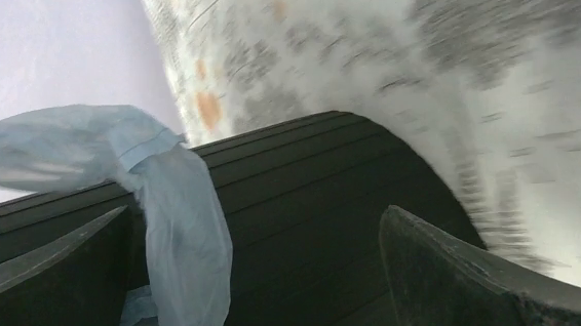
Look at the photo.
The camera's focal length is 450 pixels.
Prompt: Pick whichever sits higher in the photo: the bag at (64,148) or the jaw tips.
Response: The bag at (64,148)

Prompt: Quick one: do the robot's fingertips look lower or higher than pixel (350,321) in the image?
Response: Higher

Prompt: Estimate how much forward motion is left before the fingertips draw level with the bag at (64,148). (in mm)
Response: 13 millimetres

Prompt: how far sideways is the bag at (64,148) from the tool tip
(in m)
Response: Left by 0.062 metres

